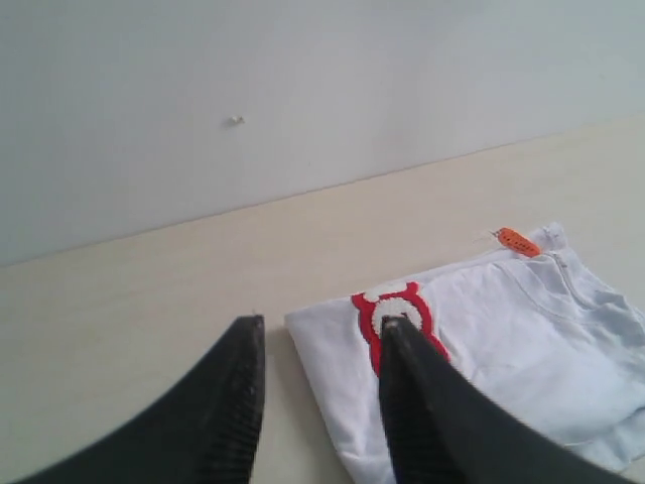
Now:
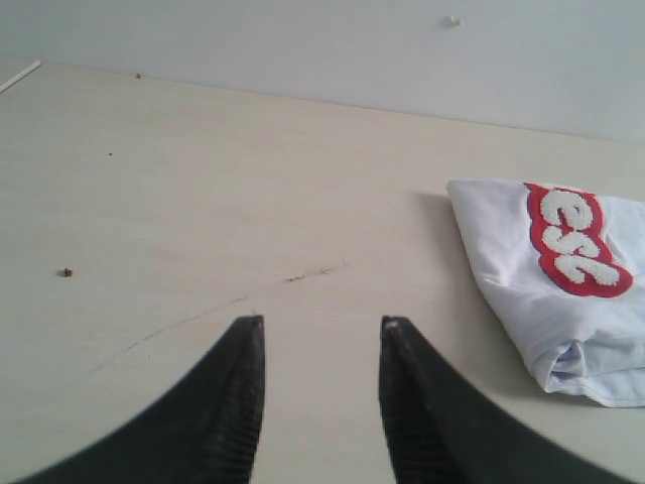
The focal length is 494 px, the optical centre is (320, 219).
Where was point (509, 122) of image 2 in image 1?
[329, 184]
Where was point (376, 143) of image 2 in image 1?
[204, 278]
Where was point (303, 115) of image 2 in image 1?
[117, 269]
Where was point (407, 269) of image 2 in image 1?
[268, 466]
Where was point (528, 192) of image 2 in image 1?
[357, 311]
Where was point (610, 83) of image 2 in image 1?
[404, 123]
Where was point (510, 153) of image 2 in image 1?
[338, 229]
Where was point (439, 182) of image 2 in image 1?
[278, 310]
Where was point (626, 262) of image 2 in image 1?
[461, 359]
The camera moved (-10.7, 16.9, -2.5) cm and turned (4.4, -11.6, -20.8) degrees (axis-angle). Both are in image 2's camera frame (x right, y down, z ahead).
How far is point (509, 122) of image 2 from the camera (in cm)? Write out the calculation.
Match in image 1: (329, 184)
Lens distortion: small
Corrected for the turn = (329, 184) rotated by (-4.4, 11.6, 20.8) degrees = (434, 245)
Disparity in y = 245 - 122 = 123 px
Pixels from centre = 245 - 219 = 26 px
Depth = (focal length * move down - pixels from centre * move ahead) / disparity = (494 * 16.9 - 26 * (-2.5)) / 123 = (8348.6 - (-65)) / 123 = 8413.6 / 123 = 68.4 cm
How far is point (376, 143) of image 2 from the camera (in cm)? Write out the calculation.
Match in image 1: (204, 278)
Lens distortion: small
Corrected for the turn = (204, 278) rotated by (-4.4, 11.6, 20.8) degrees = (284, 287)
Disparity in y = 287 - 143 = 144 px
Pixels from centre = 287 - 219 = 68 px
Depth = (focal length * move down - pixels from centre * move ahead) / disparity = (494 * 16.9 - 68 * (-2.5)) / 144 = (8348.6 - (-170)) / 144 = 8518.6 / 144 = 59.2 cm
